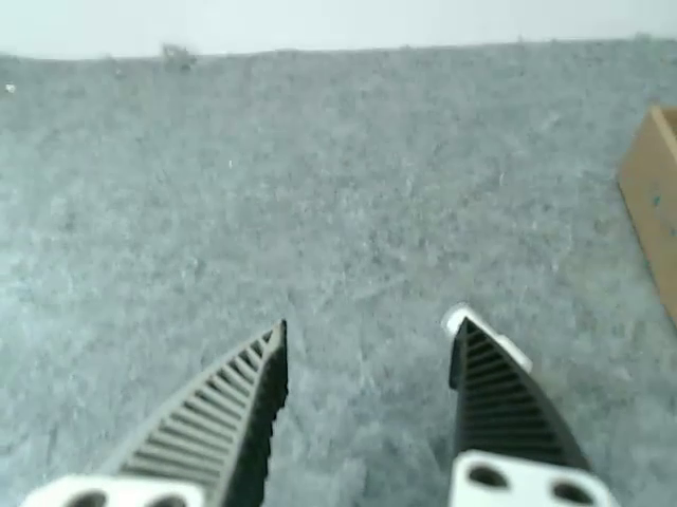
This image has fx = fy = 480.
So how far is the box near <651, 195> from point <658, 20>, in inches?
7.9 in
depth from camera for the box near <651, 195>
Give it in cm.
22.5 cm
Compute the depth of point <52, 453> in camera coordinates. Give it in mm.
200 mm
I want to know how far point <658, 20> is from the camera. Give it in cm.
34.0 cm
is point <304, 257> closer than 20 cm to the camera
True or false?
false
